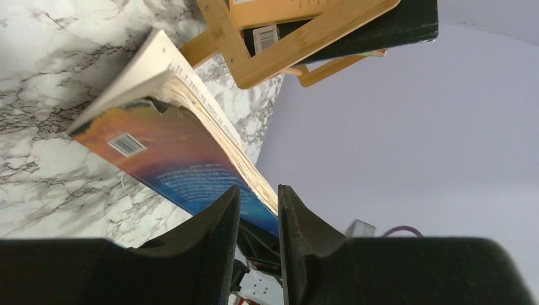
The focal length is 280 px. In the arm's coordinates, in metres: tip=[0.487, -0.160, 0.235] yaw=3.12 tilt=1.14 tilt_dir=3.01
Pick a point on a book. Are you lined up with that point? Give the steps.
Book: pixel (156, 126)
Going straight down, the gripper lands: left of the picture
Offset right in the picture ≈ 0.030 m
Offset up in the picture ≈ -0.029 m
Picture right, in the arm's axes = (cos(yaw), sin(yaw)) = (cos(3.12), sin(3.12)) = (-1.000, 0.022)
Picture up, in the arm's axes = (-sin(yaw), cos(yaw)) = (-0.022, -1.000)
Move = offset right × picture right + offset up × picture up = 0.030 × (-1.000, 0.022) + (-0.029) × (-0.022, -1.000) = (-0.029, 0.030) m
Goal = tip + move = (0.487, -0.160) + (-0.029, 0.030) = (0.458, -0.130) m
Distance to move = √((-0.029)² + 0.030²) = 0.042 m
Lined up (within 0.02 m)? 0.042 ≥ 0.02, so no
